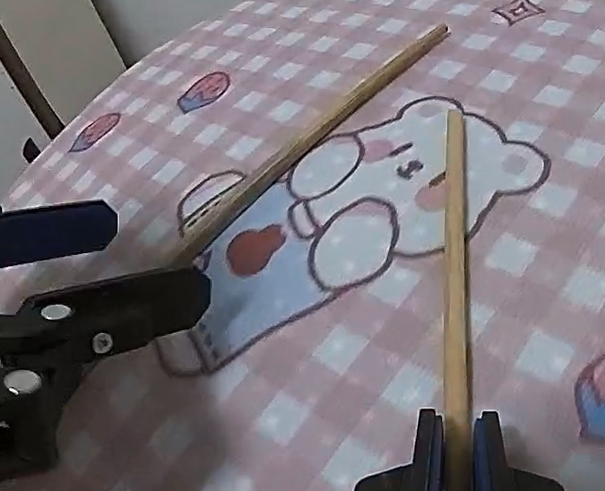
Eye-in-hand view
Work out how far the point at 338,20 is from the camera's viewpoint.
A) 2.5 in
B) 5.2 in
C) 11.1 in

C

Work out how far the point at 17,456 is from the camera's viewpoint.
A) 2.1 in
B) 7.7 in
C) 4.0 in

C

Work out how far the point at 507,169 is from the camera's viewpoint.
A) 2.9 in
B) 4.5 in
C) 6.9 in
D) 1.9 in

C

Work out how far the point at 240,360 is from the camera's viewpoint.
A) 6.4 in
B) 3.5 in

A

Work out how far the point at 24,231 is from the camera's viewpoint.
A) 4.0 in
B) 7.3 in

B

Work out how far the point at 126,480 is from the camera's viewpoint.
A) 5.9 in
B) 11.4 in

A

